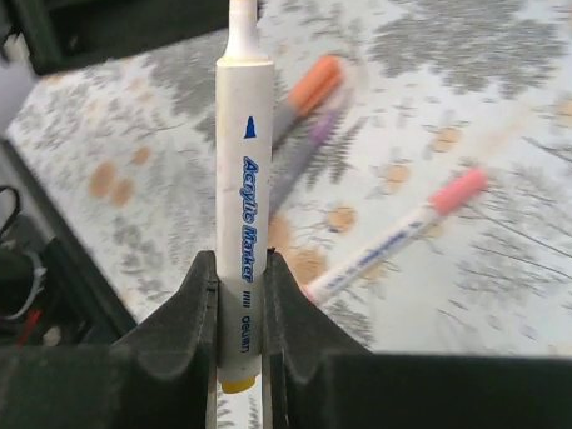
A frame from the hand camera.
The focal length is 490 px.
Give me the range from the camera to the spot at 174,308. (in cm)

I'd say 9.8 centimeters.

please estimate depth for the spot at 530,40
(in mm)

285 millimeters or so.

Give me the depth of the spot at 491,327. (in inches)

I'd say 9.7 inches.

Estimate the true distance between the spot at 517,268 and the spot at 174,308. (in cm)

About 20.4 centimeters apart.

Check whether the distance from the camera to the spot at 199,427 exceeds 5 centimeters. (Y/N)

Y

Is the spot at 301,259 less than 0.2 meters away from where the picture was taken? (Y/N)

N

